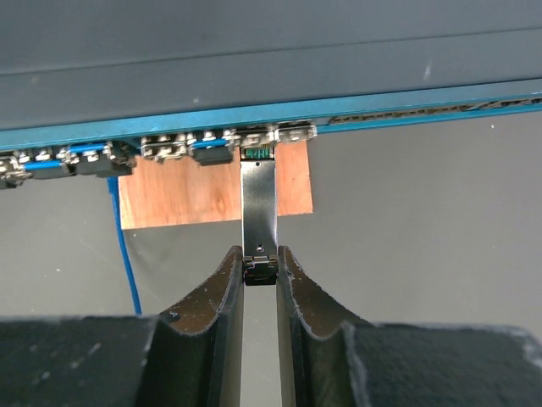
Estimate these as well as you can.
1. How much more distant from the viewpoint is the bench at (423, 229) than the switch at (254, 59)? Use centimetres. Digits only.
32.0
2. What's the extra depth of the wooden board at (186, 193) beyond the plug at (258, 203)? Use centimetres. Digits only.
25.7
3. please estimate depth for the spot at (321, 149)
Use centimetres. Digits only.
41.3
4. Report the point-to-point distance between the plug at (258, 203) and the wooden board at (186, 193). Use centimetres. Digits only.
27.4
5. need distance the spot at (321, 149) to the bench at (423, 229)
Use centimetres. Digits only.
16.5
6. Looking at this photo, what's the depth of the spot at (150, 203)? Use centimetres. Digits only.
38.0
